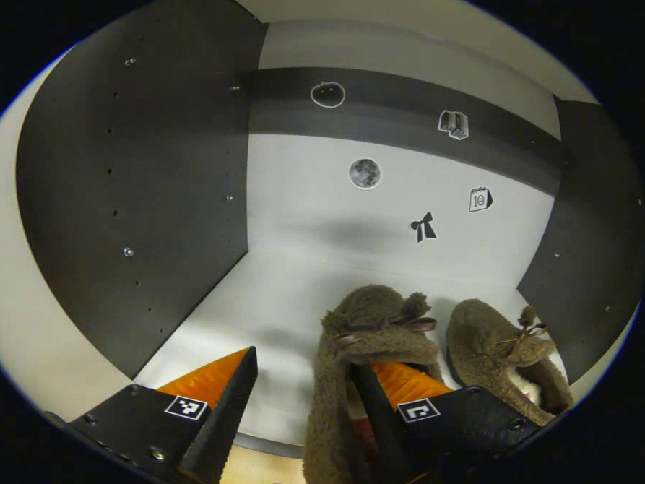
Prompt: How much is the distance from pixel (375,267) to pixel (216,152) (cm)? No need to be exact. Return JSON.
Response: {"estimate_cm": 30}

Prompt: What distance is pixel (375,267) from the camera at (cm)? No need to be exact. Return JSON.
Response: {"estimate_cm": 37}

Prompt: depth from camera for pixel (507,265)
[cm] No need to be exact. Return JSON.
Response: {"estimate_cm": 32}

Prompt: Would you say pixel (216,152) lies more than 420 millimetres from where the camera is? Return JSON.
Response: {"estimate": false}

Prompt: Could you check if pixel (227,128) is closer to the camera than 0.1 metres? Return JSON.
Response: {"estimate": false}

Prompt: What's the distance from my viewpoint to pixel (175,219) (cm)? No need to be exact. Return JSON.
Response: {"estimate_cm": 17}

